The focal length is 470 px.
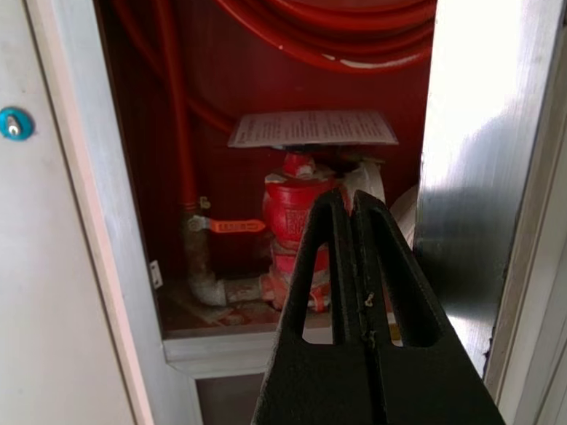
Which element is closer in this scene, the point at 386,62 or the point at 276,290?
the point at 386,62

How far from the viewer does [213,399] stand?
0.71 m

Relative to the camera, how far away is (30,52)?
0.69 m

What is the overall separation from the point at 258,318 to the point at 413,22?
454 millimetres

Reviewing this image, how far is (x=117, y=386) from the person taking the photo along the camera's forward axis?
3.165ft

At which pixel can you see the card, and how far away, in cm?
(311,128), 59.0 cm

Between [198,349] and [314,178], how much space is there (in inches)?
11.46

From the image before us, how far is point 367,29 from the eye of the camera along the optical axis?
511 mm

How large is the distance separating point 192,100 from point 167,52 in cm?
8.8

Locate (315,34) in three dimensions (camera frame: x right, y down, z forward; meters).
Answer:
(0.038, -0.204, 0.540)

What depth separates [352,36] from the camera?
0.55 metres

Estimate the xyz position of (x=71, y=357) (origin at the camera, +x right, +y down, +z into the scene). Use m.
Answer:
(-0.409, 0.282, 0.932)

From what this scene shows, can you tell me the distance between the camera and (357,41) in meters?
0.55

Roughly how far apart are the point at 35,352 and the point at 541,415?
3.003 feet

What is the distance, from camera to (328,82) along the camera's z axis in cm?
66.4

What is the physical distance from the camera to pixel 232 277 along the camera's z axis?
749 millimetres

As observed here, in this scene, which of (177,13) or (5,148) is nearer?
(177,13)

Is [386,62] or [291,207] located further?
[291,207]
